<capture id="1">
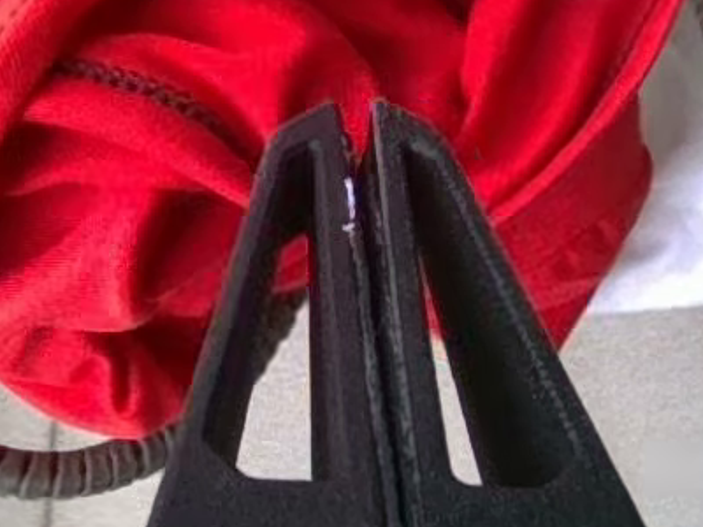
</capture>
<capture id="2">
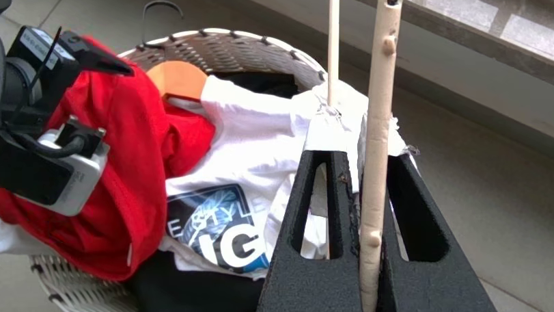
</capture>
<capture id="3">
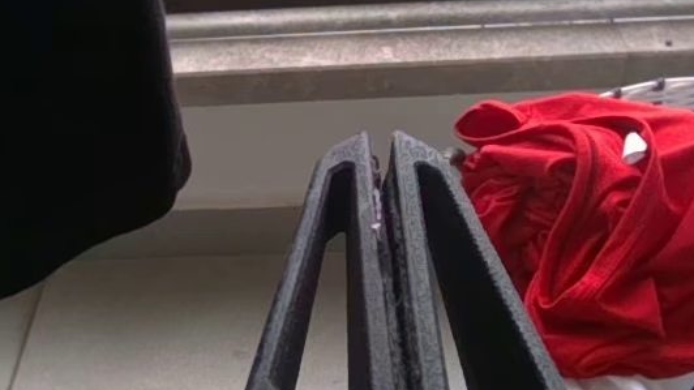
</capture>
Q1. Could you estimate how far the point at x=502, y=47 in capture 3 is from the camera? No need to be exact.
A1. Approximately 92 cm

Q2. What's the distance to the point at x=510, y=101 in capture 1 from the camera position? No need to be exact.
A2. Approximately 22 cm

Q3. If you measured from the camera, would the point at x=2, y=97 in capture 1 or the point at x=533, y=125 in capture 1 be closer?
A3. The point at x=2, y=97 in capture 1

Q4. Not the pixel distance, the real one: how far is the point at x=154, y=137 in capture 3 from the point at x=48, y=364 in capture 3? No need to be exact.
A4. Approximately 70 cm

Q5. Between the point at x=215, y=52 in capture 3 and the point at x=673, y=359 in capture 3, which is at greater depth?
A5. The point at x=215, y=52 in capture 3

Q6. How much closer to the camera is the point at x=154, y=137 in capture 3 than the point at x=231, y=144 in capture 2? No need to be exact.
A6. 13 cm

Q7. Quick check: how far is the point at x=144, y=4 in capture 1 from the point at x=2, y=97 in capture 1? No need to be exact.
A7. Approximately 3 cm

